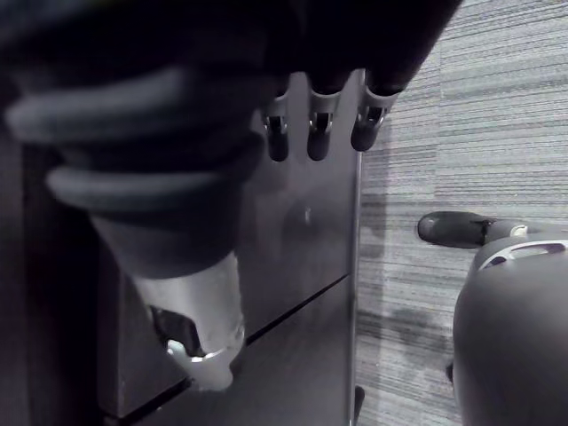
depth reading for pixel (453, 216): 52 centimetres
pixel (546, 354) camera distance: 11 centimetres
pixel (420, 376) compared to pixel (207, 177), nearer: pixel (207, 177)
pixel (139, 383) depth value: 9 centimetres
